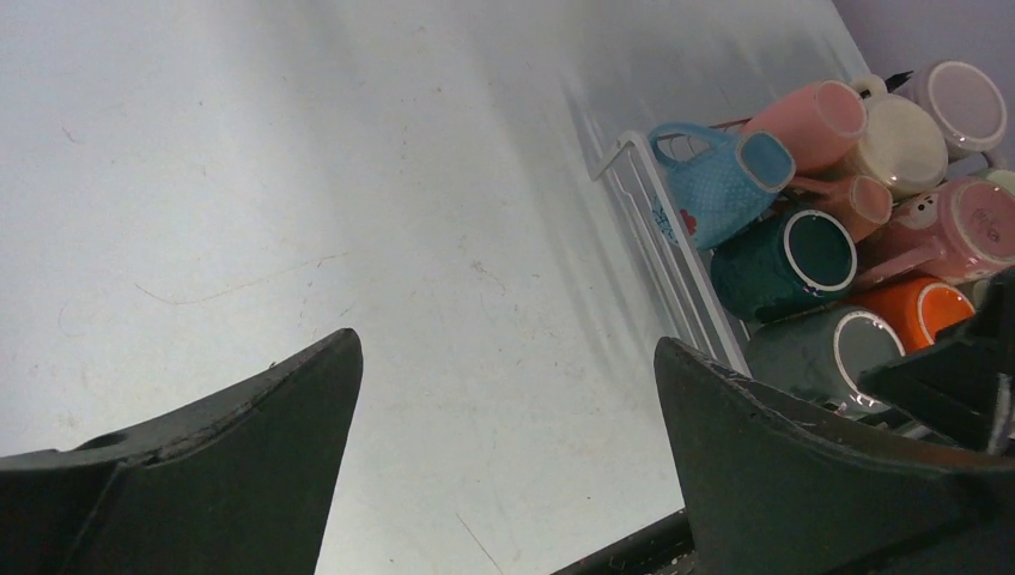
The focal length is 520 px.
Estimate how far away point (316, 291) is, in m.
0.435
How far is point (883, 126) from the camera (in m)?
0.465
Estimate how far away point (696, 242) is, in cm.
45.8
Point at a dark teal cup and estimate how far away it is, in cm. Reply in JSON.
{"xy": [784, 266], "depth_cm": 40.3}
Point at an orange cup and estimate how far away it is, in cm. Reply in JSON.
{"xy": [921, 306], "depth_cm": 41.7}
